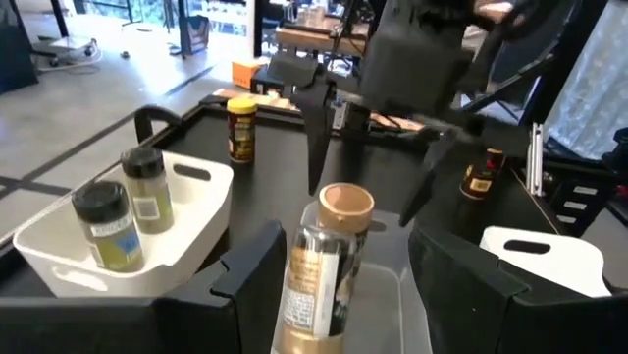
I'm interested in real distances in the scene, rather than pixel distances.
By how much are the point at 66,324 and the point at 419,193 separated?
23.3 cm

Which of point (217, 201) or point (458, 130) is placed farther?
point (217, 201)

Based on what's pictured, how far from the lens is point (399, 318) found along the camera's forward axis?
360 millimetres

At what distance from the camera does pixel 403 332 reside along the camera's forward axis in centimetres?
34.5

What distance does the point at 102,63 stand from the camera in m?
3.857

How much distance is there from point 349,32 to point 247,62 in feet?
5.675

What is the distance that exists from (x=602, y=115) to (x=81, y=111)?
4.339m

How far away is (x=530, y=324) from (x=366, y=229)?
0.918ft

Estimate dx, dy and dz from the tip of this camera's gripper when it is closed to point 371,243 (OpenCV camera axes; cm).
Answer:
(5.9, 6.1, 29.2)

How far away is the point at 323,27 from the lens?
86.15 inches

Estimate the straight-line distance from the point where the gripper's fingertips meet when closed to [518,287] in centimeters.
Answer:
5.7

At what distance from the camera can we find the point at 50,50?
3.537 metres

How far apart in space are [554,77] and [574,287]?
1.428 feet

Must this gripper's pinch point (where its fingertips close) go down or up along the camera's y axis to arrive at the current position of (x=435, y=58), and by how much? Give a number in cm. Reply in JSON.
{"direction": "up", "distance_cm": 7.9}

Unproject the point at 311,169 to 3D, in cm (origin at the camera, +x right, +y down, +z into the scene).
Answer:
(-0.4, -0.8, 25.2)

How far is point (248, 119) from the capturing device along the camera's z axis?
0.562m

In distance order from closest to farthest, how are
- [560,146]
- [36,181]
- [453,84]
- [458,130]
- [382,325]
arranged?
[453,84] < [458,130] < [382,325] < [36,181] < [560,146]

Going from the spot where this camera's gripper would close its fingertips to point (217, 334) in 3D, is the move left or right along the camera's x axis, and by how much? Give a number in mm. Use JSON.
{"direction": "left", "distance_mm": 26}

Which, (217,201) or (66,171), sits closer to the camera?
(217,201)

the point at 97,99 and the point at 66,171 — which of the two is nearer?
the point at 66,171

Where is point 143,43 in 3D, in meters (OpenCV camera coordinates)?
(-2.619, -2.053, 4.748)

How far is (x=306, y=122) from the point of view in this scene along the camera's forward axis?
0.233 m

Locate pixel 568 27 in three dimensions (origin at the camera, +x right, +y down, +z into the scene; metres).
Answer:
(0.456, -0.276, 0.568)

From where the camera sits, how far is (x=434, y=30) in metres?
0.198

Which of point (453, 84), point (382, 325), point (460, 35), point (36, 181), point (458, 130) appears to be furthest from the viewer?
point (36, 181)

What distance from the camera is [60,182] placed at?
1891 millimetres

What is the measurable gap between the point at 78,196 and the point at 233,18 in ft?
15.681
